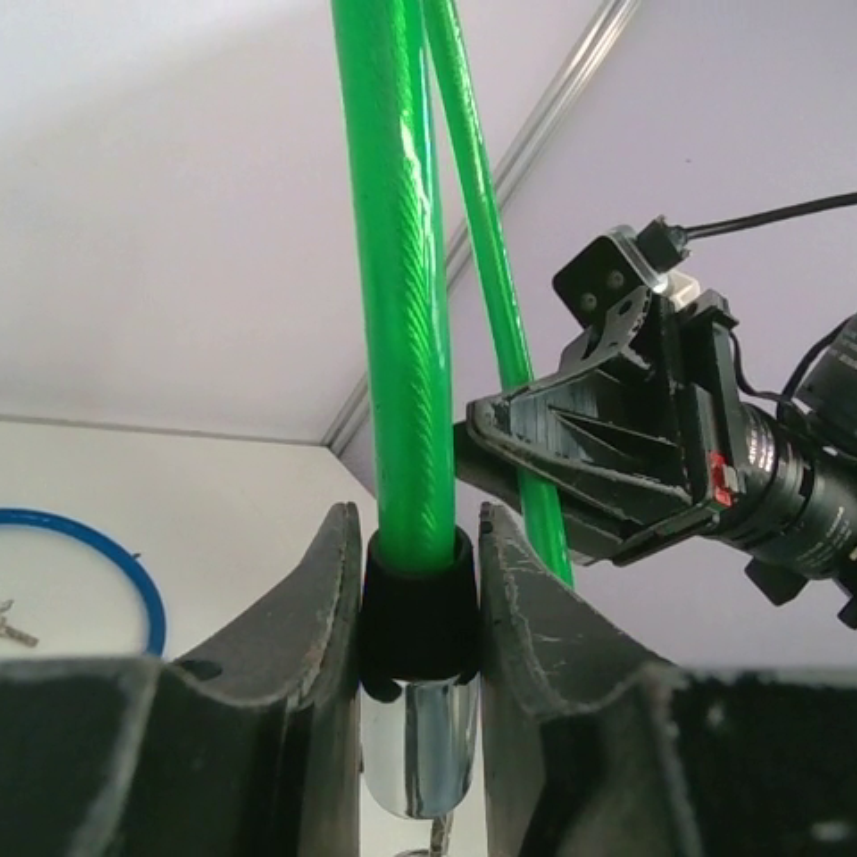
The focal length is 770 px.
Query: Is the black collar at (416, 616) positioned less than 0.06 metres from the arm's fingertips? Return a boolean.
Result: true
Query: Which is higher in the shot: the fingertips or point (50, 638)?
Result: the fingertips
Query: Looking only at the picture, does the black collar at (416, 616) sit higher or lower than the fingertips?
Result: lower
